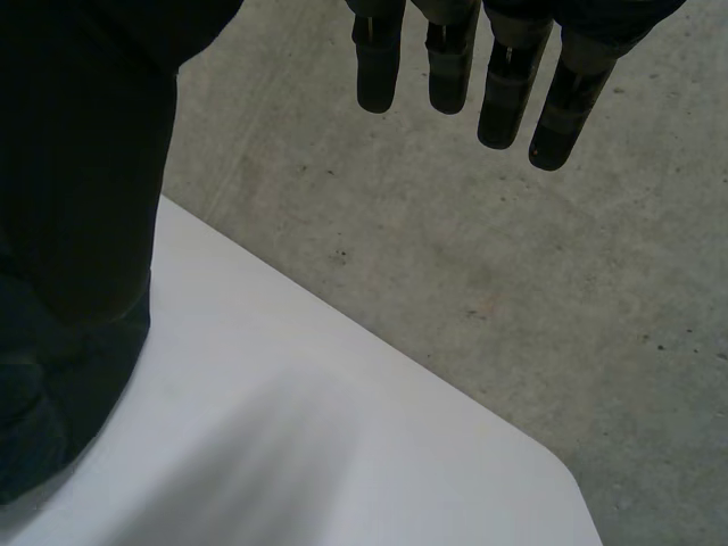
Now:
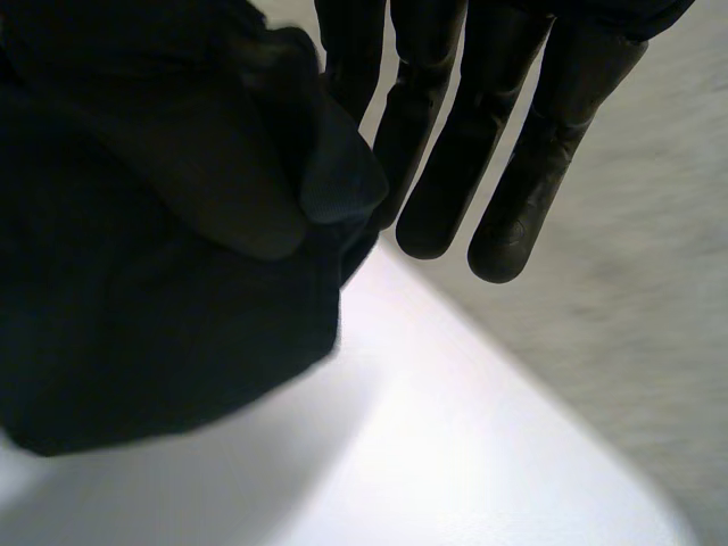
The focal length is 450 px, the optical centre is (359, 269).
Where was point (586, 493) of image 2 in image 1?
[477, 474]
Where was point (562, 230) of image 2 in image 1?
[431, 254]
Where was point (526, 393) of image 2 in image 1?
[421, 399]
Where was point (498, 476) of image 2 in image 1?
[398, 475]
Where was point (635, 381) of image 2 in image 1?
[509, 372]
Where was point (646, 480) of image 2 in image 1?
[530, 453]
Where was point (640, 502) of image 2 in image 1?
[525, 472]
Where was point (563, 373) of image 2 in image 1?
[453, 375]
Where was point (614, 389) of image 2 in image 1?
[495, 381]
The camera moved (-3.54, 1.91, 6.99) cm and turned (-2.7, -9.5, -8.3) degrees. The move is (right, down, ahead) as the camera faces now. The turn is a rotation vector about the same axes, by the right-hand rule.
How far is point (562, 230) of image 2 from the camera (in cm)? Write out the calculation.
In image 1: (431, 254)
Lens distortion: small
Without the rotation = (431, 254) rotated by (2.7, 9.5, 8.3) degrees = (513, 248)
Parallax in x = 513 − 562 = -49 px
Pixels from centre = 513 − 359 = 154 px
Depth = (focal length × move right − pixels from centre × move ahead) ÷ parallax = (450 × (-3.54) − 154 × 6.99) ÷ (-49) = (-1593 − 1076.46) ÷ (-49) = -2669.46 ÷ (-49) = 54.5 cm
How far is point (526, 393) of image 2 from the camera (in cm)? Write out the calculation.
In image 1: (421, 399)
Lens distortion: small
Without the rotation = (421, 399) rotated by (2.7, 9.5, 8.3) degrees = (479, 393)
Parallax in x = 479 − 526 = -47 px
Pixels from centre = 479 − 359 = 120 px
Depth = (focal length × move right − pixels from centre × move ahead) ÷ parallax = (450 × (-3.54) − 120 × 6.99) ÷ (-47) = (-1593 − 838.8) ÷ (-47) = -2431.8 ÷ (-47) = 51.7 cm
